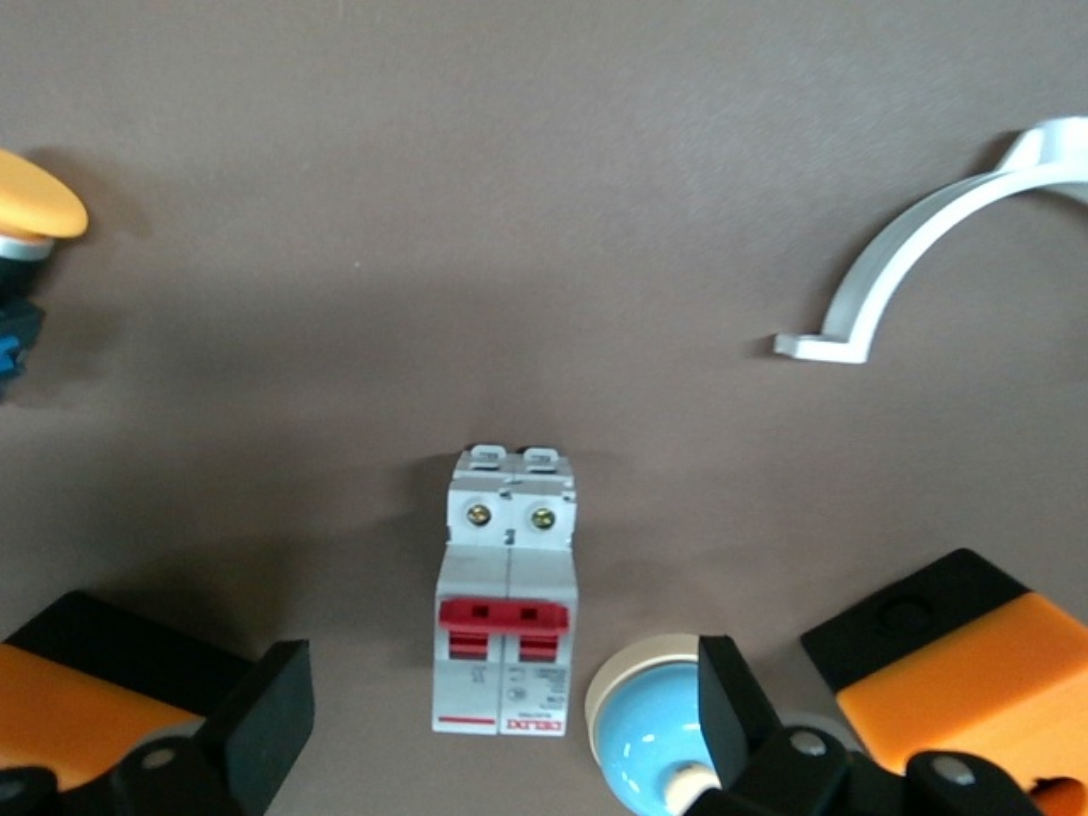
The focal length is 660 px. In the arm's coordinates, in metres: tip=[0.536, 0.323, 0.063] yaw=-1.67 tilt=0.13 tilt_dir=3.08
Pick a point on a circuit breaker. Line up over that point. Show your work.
Circuit breaker: at (509, 614)
Going straight down, the gripper lands at: (505, 646)
Offset right in the picture ≈ 0.001 m
Offset up in the picture ≈ 0.011 m
Picture right, in the arm's axes = (cos(yaw), sin(yaw)) = (cos(-1.67), sin(-1.67)) = (-0.099, -0.995)
Picture up, in the arm's axes = (-sin(yaw), cos(yaw)) = (0.995, -0.099)
Move = offset right · picture right + offset up · picture up = 0.001 · (-0.099, -0.995) + 0.011 · (0.995, -0.099) = (0.011, -0.002) m
New position = tip + move = (0.536, 0.323) + (0.011, -0.002) = (0.547, 0.321) m
Length of the move = √(0.011² + (-0.002)²) = 0.011 m
Lined up before moving (within 0.02 m)? 0.011 < 0.02, so yes
